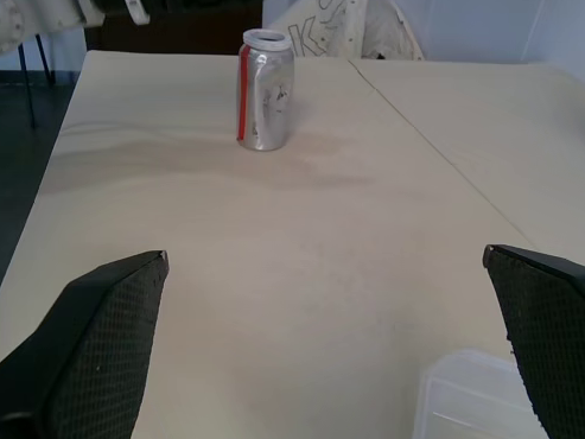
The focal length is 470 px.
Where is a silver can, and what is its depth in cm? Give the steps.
Location: (265, 91)
Endpoints: (264, 151), (267, 30)
Span in the image = √((267 - 264)² + (151 - 30)²) = 121 px
Physical span ≈ 11.3 cm
Distance from the camera = focal length · physical span / span in the image = 470 · 11.3 / 121 = 43.9 cm
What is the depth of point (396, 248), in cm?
36.2
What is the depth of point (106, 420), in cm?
6.9
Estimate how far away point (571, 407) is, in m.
0.07
